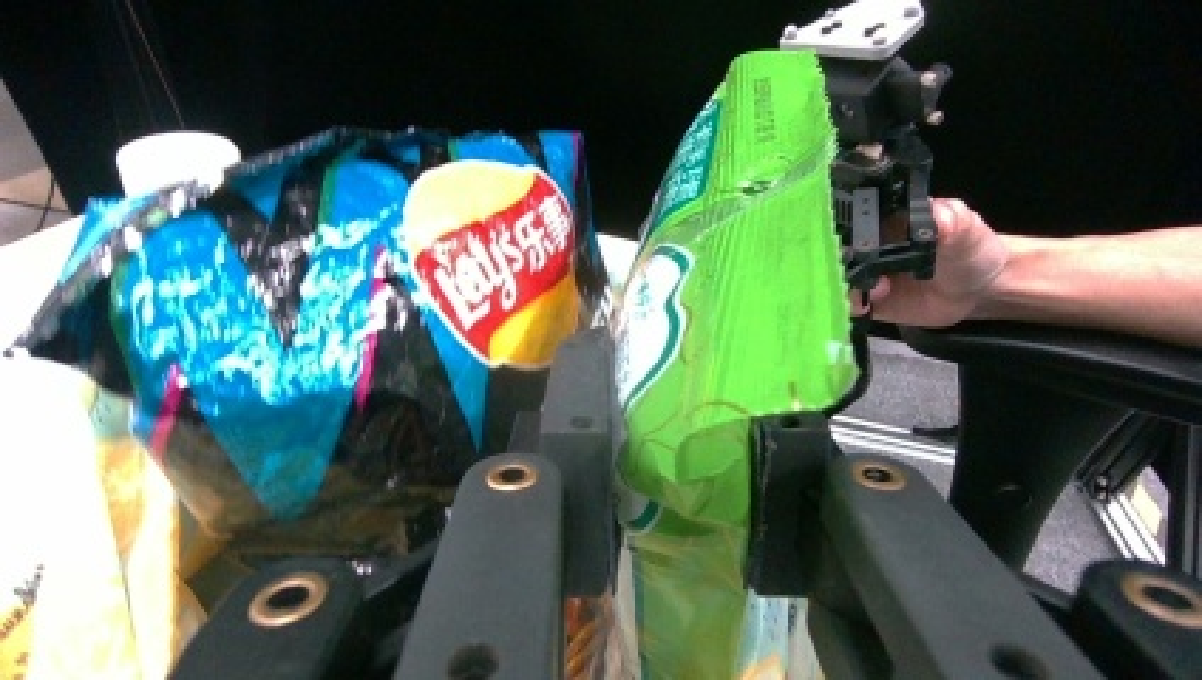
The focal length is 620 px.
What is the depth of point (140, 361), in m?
0.098
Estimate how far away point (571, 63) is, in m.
1.077
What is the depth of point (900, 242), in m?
0.262
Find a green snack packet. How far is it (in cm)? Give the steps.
Pixel: (735, 355)
Opposite edges: (616, 364), (854, 364)
Apparent size = 854 - 616 = 238 px
True size: about 3.3 cm
Distance from the camera = focal length * true size / apparent size = 620 * 3.3 / 238 = 8.6 cm
